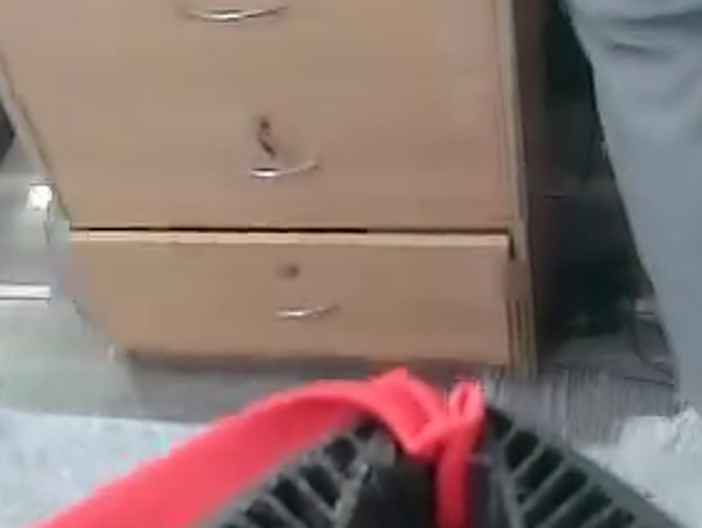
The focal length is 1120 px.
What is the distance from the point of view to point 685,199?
0.927 meters

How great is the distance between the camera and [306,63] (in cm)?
104.7

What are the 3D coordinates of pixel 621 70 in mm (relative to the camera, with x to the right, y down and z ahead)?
(217, -157, 889)

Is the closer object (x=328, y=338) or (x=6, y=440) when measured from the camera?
(x=6, y=440)

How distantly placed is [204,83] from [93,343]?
48.2 centimetres

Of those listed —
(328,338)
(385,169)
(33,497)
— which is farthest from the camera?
(328,338)

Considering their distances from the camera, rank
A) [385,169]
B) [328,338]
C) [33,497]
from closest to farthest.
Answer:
[33,497]
[385,169]
[328,338]

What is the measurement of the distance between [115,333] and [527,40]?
1.943 feet

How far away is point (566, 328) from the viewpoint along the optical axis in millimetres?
1301

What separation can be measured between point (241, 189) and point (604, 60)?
0.422m

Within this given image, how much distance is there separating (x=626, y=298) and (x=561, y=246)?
10.8cm

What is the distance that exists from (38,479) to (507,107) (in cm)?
70.9

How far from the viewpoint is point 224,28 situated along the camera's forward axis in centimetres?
103.8

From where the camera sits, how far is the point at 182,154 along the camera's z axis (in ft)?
3.762

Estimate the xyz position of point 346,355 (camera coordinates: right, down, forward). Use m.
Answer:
(-0.005, 0.106, 1.309)

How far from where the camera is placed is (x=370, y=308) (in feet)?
4.054

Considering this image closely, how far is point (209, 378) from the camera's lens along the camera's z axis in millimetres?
1360

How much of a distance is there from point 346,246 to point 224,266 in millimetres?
140

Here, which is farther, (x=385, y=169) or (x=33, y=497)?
(x=385, y=169)

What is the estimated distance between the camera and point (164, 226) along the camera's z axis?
1222 mm

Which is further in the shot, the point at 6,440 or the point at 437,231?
the point at 437,231

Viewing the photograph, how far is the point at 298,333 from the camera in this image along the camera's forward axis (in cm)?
128.7

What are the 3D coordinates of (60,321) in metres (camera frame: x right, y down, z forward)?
(-0.358, 0.071, 1.479)
